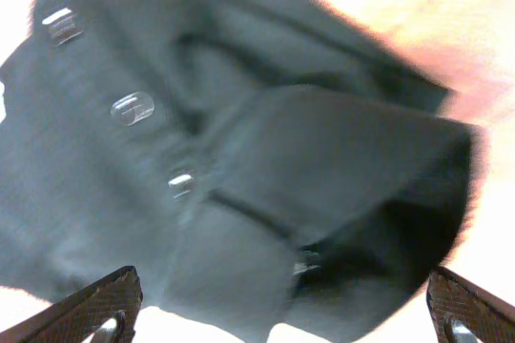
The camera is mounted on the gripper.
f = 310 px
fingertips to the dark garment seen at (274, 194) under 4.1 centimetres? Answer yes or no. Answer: No
